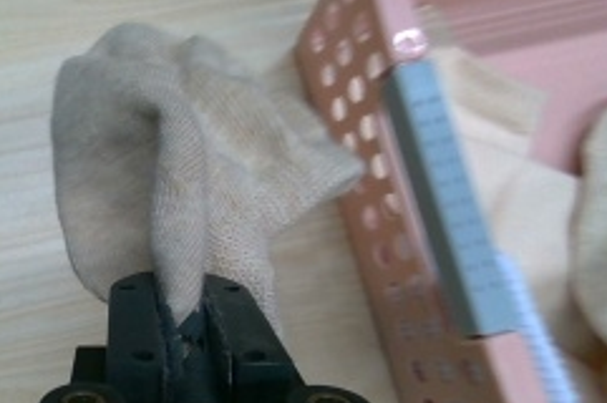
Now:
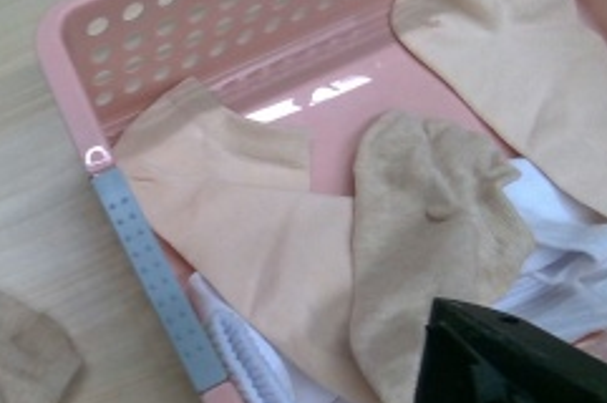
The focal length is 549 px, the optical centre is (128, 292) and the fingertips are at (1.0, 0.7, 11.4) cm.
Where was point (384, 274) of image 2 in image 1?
out of view
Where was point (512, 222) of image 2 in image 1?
out of view
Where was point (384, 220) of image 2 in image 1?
out of view
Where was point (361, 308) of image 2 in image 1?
[594, 295]
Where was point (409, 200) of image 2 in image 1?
out of view
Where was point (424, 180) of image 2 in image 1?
out of view
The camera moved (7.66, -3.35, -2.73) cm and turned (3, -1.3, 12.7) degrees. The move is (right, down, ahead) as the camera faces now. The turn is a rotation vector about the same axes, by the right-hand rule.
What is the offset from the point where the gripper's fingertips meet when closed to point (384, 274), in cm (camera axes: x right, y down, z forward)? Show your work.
In image 1: out of view, so can't triangulate
Depth ≈ 23.2 cm
Right of the camera = (x - centre x) × depth / focal length = (384 - 128) × 23.2 / 549 = 10.8 cm
Down from the camera = (y - centre y) × depth / focal length = (274 - 292) × 23.2 / 549 = -0.8 cm
Offset = (right, down, depth) - fingertips = (10.8, -0.8, 23.2) - (1.0, 0.7, 11.4) = (9.8, -1.5, 11.8) cm
Would the fingertips close on that exact spot? no
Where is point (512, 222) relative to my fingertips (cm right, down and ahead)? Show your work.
In image 1: out of view, so can't triangulate
Depth ≈ 22.3 cm
Right of the camera ≈ 15.8 cm
Down from the camera ≈ -2.9 cm
Offset = (right, down, depth) - fingertips = (15.8, -2.9, 22.3) - (1.0, 0.7, 11.4) = (14.8, -3.6, 10.9) cm
Would the fingertips close on that exact spot? no
